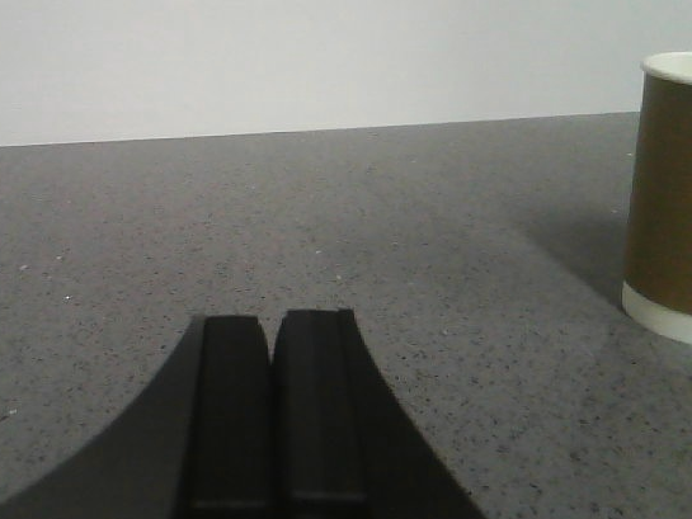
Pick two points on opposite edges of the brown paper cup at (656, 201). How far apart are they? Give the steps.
Actual size ≈ 14.1 cm
Opposite edges: (656, 55), (656, 333)
Size in pixels = 333 − 55 = 278 px
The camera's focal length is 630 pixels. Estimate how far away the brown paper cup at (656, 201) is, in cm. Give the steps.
Depth = focal length × actual size / size in pixels = 630 × 14.1 / 278 = 32.0 cm
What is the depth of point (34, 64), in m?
0.602
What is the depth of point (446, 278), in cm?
37.0
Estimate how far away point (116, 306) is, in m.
0.341
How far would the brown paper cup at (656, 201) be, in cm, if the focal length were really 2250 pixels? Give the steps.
Depth = focal length × actual size / size in pixels = 2250 × 14.1 / 278 = 114.1 cm
